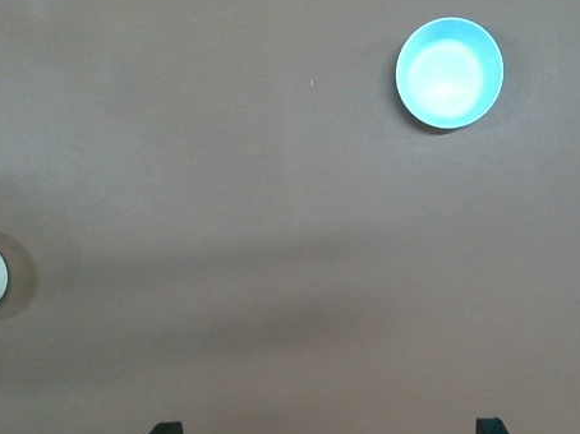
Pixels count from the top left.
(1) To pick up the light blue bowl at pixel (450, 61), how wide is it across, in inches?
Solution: Around 5 in, I'd say.
